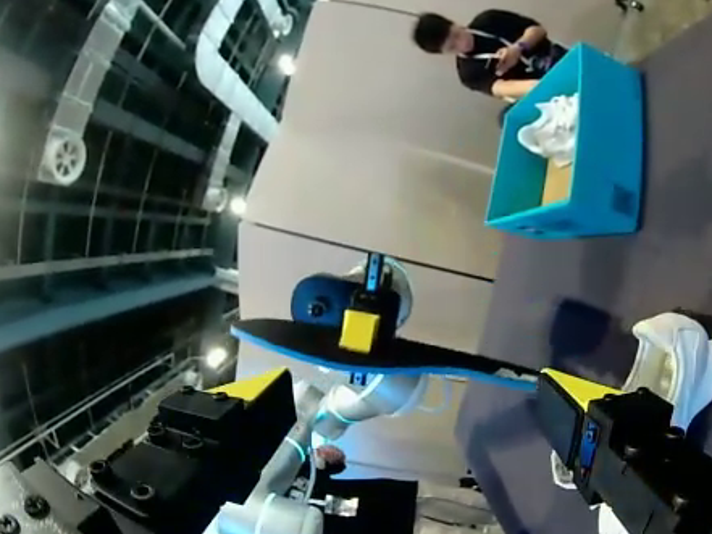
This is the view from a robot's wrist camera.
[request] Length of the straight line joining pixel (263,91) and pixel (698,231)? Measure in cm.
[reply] Around 653.7 centimetres.
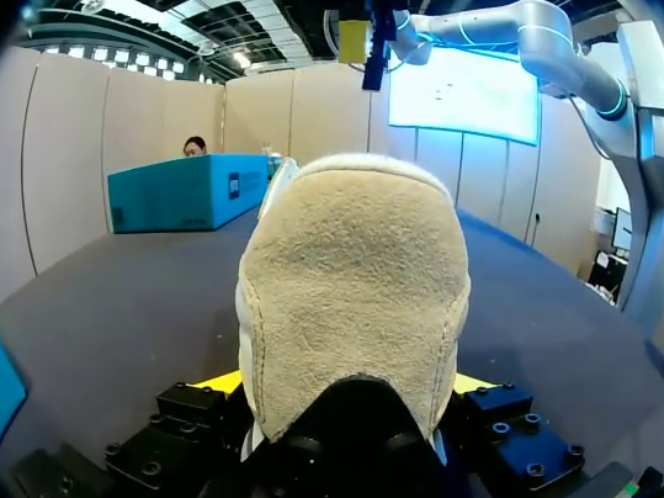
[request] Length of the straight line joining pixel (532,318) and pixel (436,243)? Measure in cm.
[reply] Around 21.6 centimetres.
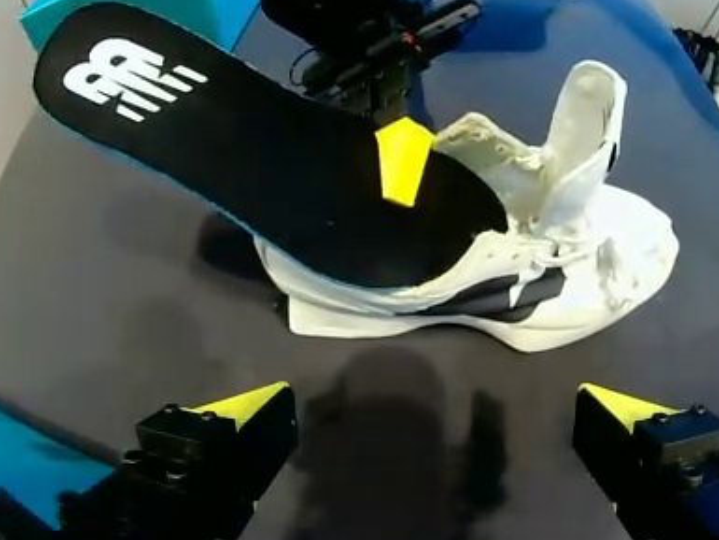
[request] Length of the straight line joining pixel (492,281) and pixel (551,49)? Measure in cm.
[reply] Around 35.5 centimetres.
